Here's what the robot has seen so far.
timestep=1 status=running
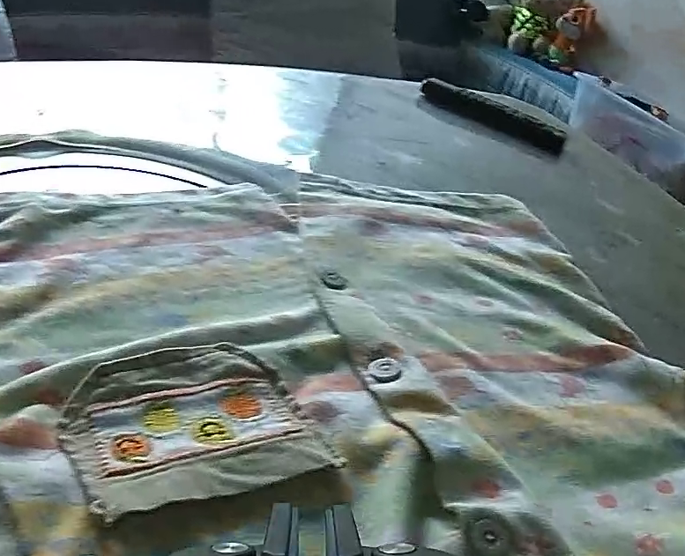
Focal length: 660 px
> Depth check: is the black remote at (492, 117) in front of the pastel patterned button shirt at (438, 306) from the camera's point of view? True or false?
false
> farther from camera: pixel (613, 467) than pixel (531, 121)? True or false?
false
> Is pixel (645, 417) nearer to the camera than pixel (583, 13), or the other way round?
pixel (645, 417)
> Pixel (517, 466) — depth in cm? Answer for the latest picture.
23.5
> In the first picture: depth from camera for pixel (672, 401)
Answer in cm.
29.1
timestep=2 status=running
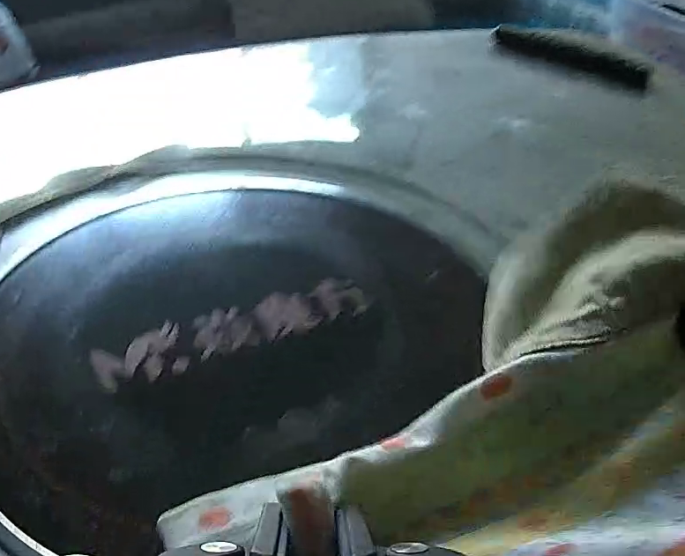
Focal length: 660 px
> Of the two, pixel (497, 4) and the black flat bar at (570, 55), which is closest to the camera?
black flat bar at (570, 55)
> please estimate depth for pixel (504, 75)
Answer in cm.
54.5
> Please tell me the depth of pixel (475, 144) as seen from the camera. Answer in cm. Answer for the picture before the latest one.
58.8
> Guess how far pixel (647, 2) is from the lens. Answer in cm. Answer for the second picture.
149.2
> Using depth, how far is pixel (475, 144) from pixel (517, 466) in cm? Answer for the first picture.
40.7
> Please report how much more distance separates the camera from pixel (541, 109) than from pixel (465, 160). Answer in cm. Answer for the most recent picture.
9.3
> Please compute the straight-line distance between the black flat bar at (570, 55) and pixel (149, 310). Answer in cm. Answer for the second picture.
52.5
